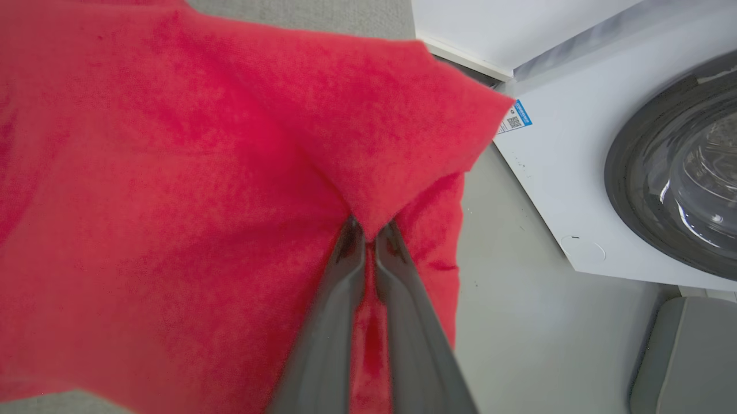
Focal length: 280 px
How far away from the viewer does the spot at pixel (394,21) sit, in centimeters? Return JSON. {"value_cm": 20.8}
